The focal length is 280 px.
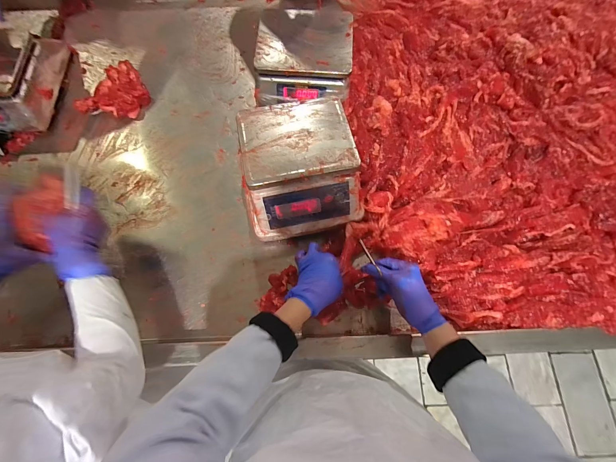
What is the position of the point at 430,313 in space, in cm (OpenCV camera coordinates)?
(18.9, 12.6, 42.6)

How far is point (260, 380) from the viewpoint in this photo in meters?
0.350

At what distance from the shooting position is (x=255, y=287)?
0.561 meters

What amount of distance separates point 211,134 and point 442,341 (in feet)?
2.195

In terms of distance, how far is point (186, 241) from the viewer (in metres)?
0.603

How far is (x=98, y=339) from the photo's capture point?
383mm

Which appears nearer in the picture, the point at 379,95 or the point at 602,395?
the point at 379,95

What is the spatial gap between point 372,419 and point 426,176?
46.7 centimetres

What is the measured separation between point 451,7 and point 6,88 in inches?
42.50

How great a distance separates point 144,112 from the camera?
714 mm

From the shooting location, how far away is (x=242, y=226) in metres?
0.611

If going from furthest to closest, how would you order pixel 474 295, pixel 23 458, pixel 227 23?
pixel 227 23, pixel 474 295, pixel 23 458

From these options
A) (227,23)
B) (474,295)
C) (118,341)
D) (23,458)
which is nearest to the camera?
(23,458)

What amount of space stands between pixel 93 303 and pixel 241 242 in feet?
0.883

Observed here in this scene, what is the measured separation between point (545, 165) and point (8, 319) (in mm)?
1084

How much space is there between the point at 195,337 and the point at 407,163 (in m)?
0.563

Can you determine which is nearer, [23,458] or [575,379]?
[23,458]

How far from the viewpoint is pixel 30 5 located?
31.22 inches

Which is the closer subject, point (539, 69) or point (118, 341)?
point (118, 341)

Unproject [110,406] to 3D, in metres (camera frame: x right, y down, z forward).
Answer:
(-0.240, 0.213, 0.337)

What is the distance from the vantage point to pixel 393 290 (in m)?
0.467

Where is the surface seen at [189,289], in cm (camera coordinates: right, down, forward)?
(-23.9, 11.8, 55.9)

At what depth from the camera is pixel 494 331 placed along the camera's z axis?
50.3 centimetres
